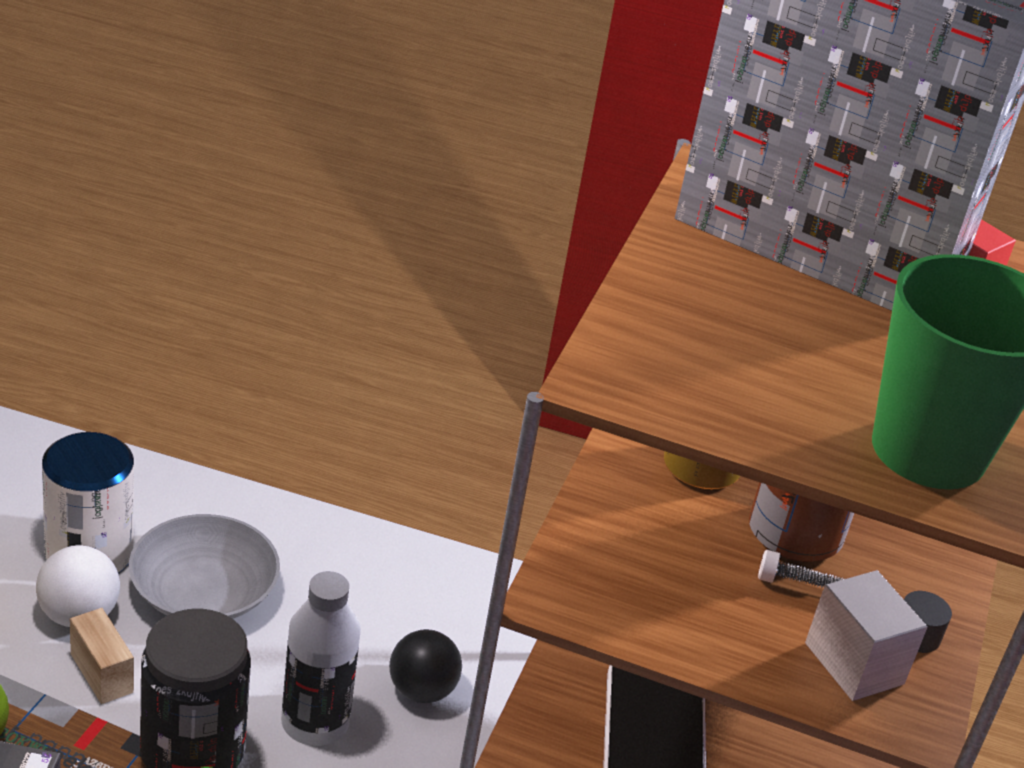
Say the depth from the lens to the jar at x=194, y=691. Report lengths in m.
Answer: 1.25 meters.
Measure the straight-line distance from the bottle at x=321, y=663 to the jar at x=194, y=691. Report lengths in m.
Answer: 0.10 meters.
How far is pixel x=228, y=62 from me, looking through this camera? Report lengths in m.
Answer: 3.55 meters.
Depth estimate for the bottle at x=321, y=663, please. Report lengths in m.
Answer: 1.31 meters.
